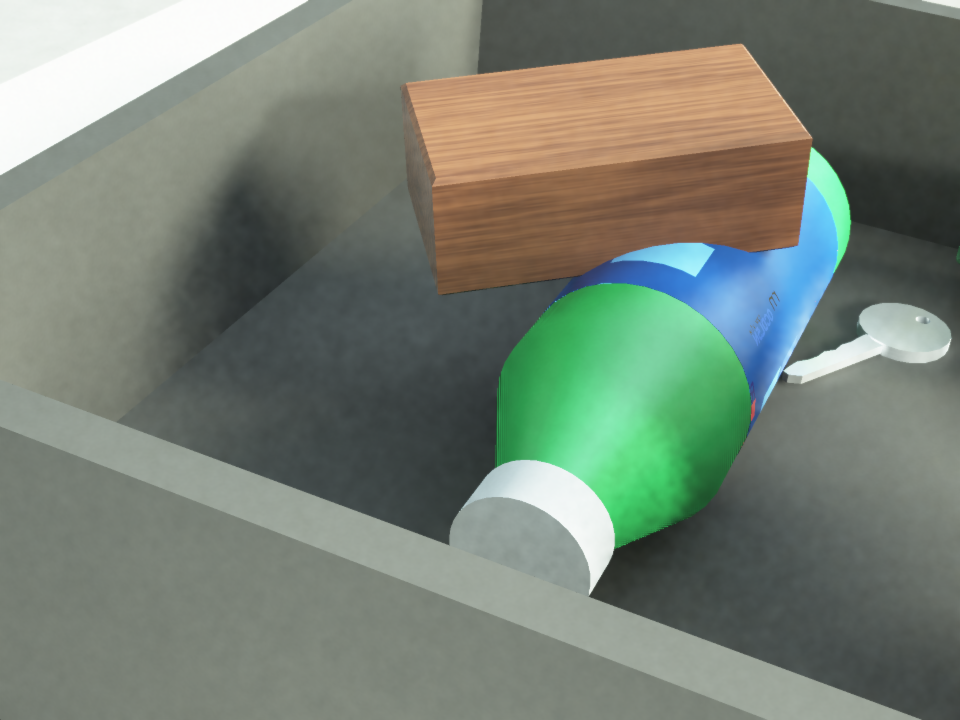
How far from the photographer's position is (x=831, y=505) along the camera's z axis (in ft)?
1.12

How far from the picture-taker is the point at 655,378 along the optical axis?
0.963 ft

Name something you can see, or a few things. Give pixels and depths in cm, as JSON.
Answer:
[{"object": "block", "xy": [600, 164], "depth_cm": 31.2}]

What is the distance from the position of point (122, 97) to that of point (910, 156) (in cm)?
27.3

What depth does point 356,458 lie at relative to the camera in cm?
34.3

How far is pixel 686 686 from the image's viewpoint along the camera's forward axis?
0.19 metres

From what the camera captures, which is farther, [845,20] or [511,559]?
[845,20]

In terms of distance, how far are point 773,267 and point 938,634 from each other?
0.09 m

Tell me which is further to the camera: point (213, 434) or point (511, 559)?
point (213, 434)

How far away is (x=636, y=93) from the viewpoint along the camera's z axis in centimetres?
33.4

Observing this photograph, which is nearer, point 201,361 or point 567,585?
point 567,585

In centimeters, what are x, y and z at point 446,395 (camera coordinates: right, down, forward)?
(-0.9, 0.9, 36.7)

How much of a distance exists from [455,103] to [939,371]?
0.16 metres

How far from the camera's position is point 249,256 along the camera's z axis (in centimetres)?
38.6

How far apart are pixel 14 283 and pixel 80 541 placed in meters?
0.08

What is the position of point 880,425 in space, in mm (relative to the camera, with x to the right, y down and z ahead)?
(104, 17, 370)

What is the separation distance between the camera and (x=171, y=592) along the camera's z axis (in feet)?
0.76

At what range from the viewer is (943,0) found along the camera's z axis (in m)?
3.23
